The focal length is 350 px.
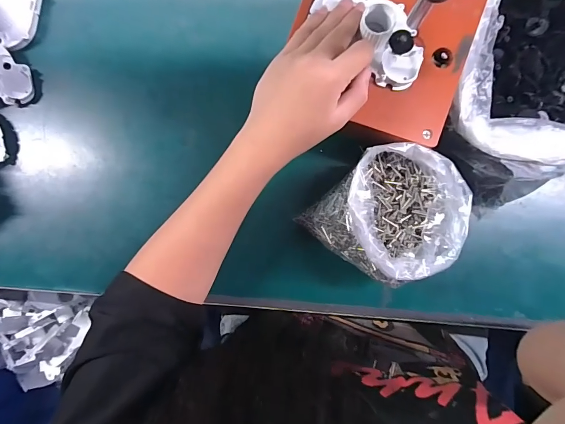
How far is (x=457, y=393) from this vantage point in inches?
9.50

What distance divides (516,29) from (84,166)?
0.47 m

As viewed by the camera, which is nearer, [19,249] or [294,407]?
[294,407]

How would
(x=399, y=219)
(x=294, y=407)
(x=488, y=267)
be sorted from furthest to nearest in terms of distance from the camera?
(x=488, y=267)
(x=399, y=219)
(x=294, y=407)

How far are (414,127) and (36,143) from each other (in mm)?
395

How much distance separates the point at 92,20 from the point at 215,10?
139 millimetres

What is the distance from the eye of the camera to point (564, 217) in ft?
1.19

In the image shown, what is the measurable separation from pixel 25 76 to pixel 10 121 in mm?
53

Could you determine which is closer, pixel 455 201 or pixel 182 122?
pixel 455 201

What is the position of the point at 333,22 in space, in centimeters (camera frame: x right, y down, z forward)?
(4.2, -15.6, 28.8)

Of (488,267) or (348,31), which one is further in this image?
(488,267)

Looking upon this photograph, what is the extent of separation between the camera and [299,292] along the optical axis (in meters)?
0.37

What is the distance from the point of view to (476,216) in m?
0.36

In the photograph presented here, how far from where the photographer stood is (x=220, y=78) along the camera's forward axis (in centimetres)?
38.0

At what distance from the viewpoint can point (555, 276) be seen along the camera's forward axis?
354 millimetres

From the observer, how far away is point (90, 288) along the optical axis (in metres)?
0.37

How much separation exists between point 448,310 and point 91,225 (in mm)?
391

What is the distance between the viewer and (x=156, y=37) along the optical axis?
38.0 cm

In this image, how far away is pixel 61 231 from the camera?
0.37m

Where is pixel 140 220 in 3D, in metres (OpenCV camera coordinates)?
(-0.160, 0.010, 0.385)

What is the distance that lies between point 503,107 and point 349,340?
27.9 cm

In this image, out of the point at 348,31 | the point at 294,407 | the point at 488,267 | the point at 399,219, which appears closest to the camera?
the point at 294,407

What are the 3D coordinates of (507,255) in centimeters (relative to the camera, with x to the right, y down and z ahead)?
(22.5, 4.4, 35.4)
